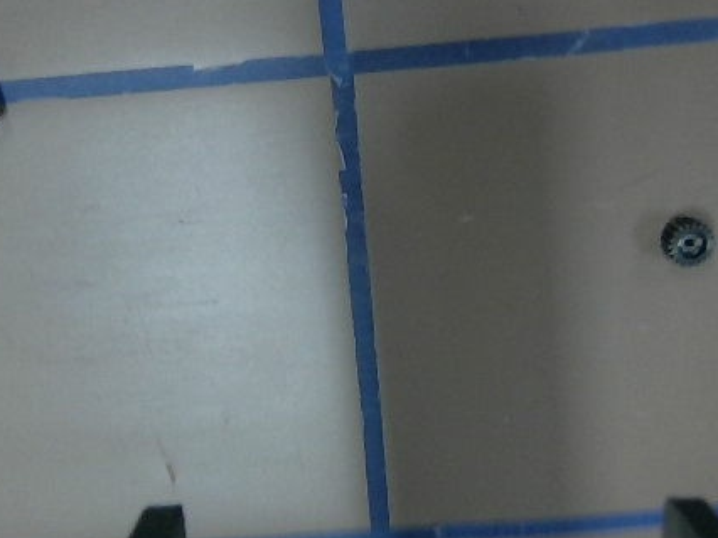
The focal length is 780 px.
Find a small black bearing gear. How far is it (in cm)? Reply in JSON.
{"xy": [685, 236], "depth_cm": 35.2}
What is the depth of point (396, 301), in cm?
36.9
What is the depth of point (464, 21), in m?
0.33
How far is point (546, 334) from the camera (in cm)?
37.3
